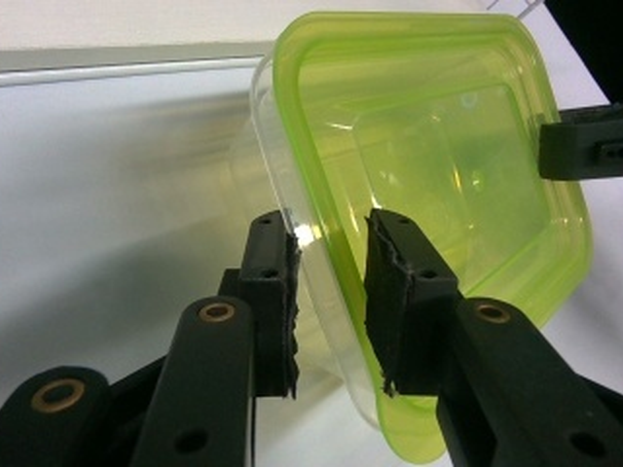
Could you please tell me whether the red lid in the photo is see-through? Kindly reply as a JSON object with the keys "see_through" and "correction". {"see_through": true, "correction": "The lid is green, not red."}
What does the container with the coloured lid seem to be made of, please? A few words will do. Translucent plastic
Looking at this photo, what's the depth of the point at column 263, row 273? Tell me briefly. Roughly 0.078 meters.
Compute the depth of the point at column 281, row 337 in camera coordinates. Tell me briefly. Estimated at 0.077 meters.
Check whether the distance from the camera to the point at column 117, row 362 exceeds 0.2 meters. No
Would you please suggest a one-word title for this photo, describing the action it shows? Grasping
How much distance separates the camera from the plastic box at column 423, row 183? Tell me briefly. That's 0.186 meters.
